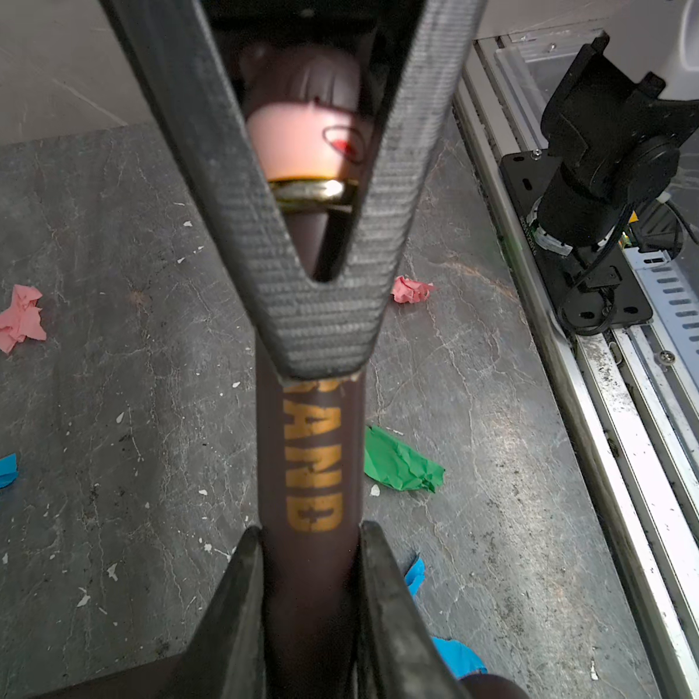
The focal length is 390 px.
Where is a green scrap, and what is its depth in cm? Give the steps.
Pixel: (396, 464)
Opposite edges: (386, 484), (410, 447)
Size in pixels = sqrt((410 - 386)^2 + (484 - 447)^2) = 44 px
Real size: about 3.1 cm
Depth = focal length * real size / size in pixels = 390 * 3.1 / 44 = 27.5 cm
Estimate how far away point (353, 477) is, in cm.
8.1
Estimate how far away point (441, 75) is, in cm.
6.1
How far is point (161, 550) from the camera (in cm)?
29.2
